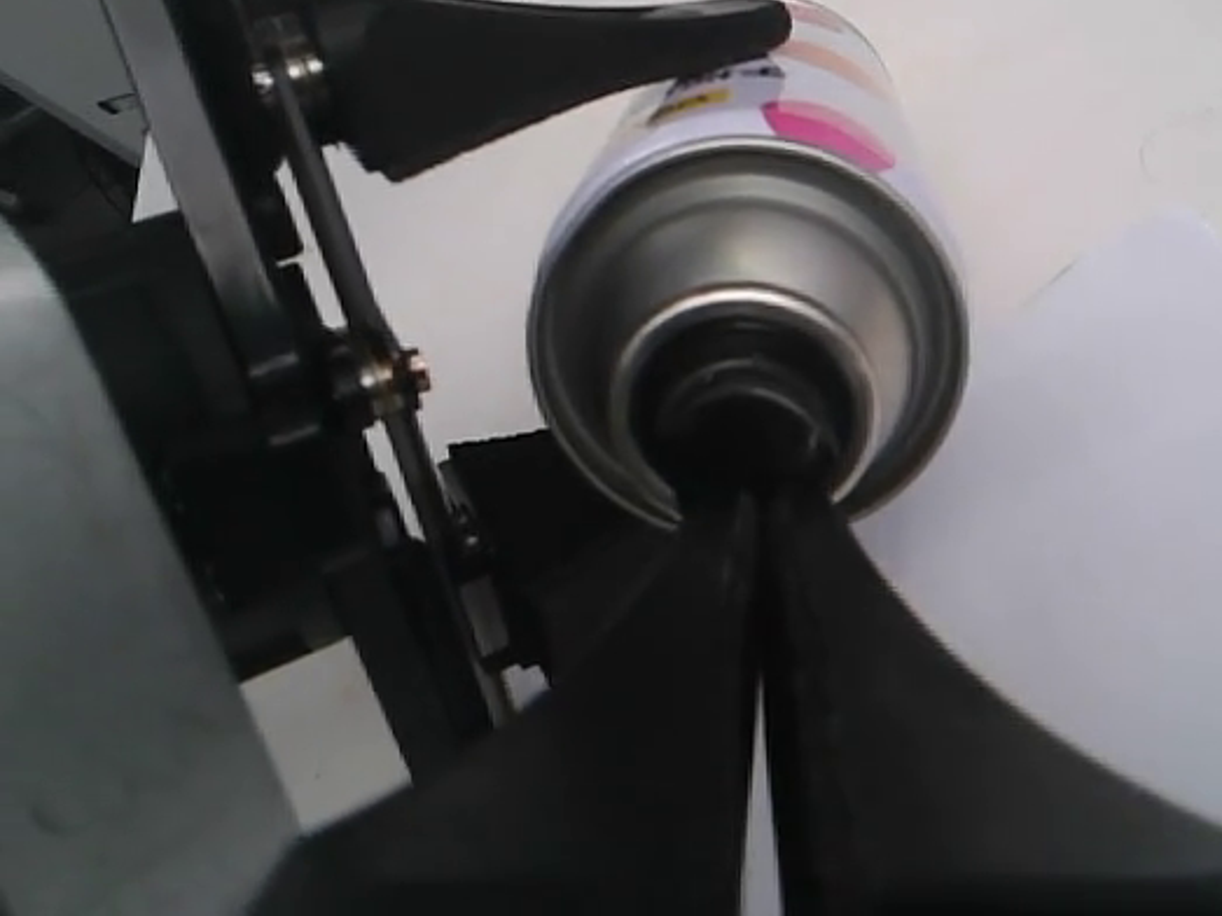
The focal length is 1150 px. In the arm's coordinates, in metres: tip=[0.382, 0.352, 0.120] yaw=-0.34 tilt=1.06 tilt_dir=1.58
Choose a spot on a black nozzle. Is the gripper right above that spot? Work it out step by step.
Black nozzle: at (746, 407)
Going straight down, the gripper lands at: (1114, 853)
Error right in the image ≈ 0.001 m
Error up in the image ≈ 0.024 m
Image right, in the arm's axes = (cos(yaw), sin(yaw)) = (cos(-0.34), sin(-0.34)) = (0.943, -0.333)
Image up, in the arm's axes = (-sin(yaw), cos(yaw)) = (0.333, 0.943)
Move = error right · image right + error up · image up = 0.001 · (0.943, -0.333) + 0.024 · (0.333, 0.943) = (0.009, 0.022) m
New position = tip + move = (0.382, 0.352) + (0.009, 0.022) = (0.391, 0.374) m
Length of the move = √(0.009² + 0.022²) = 0.024 m
Lined up (within 0.02 m)? 0.024 ≥ 0.02, so no
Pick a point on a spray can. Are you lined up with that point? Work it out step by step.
Spray can: at (772, 241)
Going straight down, the gripper lands at: (1114, 853)
Error right in the image ≈ 0.006 m, after correcting for the viewing angle (in raw pixels, the point is left of the landing spot)
Error up in the image ≈ 0.044 m
Image right, in the arm's axes = (cos(yaw), sin(yaw)) = (cos(-0.34), sin(-0.34)) = (0.943, -0.333)
Image up, in the arm's axes = (-sin(yaw), cos(yaw)) = (0.333, 0.943)
Move = error right · image right + error up · image up = 0.006 · (0.943, -0.333) + 0.044 · (0.333, 0.943) = (0.020, 0.039) m
New position = tip + move = (0.382, 0.352) + (0.020, 0.039) = (0.402, 0.391) m
Length of the move = √(0.020² + 0.039²) = 0.044 m
Lined up (within 0.02 m)? 0.044 ≥ 0.02, so no
